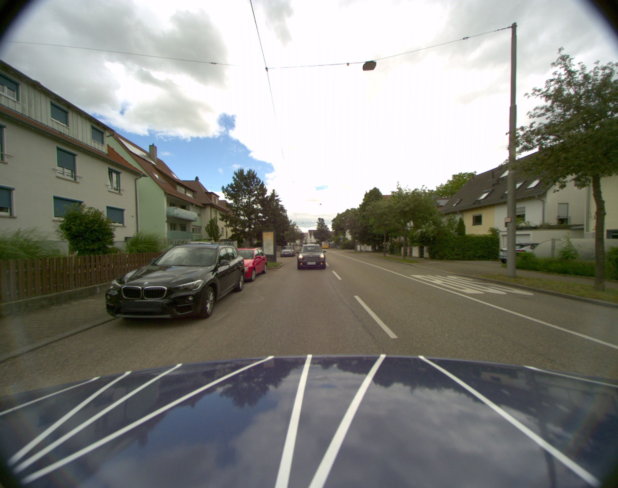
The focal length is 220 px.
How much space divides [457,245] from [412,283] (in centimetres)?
1195

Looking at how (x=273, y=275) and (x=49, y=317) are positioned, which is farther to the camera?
(x=273, y=275)

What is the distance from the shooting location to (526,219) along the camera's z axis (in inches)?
791

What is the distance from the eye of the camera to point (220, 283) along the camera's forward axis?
216 inches

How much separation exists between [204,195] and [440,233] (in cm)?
3479

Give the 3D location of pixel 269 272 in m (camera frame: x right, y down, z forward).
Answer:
(-2.49, 1.56, 13.09)

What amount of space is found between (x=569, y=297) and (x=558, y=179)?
12.9 feet

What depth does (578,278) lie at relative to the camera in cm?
919

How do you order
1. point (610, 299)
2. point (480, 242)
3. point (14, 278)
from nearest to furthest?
point (14, 278) < point (610, 299) < point (480, 242)

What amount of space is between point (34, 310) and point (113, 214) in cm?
1479

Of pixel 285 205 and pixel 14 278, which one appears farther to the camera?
pixel 285 205

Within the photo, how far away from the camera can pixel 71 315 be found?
4.99 metres

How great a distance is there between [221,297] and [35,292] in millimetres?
4072

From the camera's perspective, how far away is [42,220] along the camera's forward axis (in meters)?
11.6

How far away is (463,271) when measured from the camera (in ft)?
43.0

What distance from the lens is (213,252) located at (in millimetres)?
5944

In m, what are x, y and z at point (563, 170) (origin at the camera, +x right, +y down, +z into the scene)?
(7.51, -2.23, 6.44)

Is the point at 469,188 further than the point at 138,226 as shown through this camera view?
Yes

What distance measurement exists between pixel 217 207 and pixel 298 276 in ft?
103

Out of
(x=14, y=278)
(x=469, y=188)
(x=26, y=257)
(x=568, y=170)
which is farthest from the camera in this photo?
(x=469, y=188)

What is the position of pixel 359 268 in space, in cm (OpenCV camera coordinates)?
(346, 152, 1514)

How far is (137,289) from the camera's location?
4014 mm

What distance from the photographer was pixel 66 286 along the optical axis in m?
5.81
